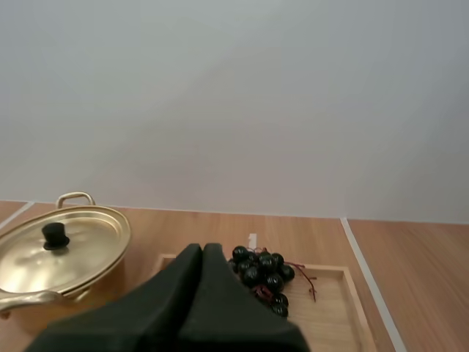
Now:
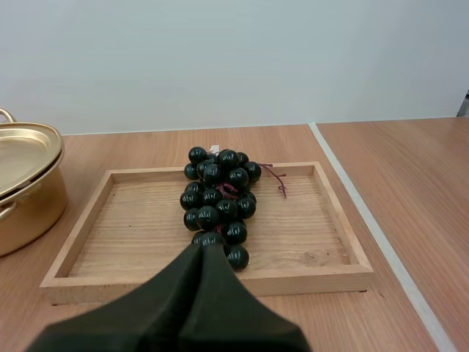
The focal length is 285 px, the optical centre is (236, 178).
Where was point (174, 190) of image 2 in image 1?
hidden
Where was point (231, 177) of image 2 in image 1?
[268, 281]
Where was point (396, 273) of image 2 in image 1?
out of view
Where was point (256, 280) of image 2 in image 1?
out of view
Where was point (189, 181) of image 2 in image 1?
hidden
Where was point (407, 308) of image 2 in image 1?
out of view
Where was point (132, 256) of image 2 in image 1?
out of view
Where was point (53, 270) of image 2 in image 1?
out of view
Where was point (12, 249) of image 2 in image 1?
hidden
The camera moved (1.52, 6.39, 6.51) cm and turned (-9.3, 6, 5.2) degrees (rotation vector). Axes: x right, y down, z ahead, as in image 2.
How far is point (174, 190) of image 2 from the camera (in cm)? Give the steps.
Same point in image 1: hidden, so can't triangulate
Depth by eye ≈ 33.5 cm
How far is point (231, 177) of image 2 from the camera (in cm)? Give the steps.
Same point in image 1: (268, 281)
Lens distortion: small
Without the rotation = (268, 281) rotated by (9.3, -6, -5.2) degrees = (244, 229)
Parallax in y = 229 − 177 = 52 px
Pixels from centre = 229 − 178 = 51 px
Depth = (focal length × move down − pixels from centre × move ahead) / parallax = (285 × 6.39 − 51 × 6.51) / 52 = (1821.15 − 332.01) / 52 = 1489.14 / 52 = 28.6 cm
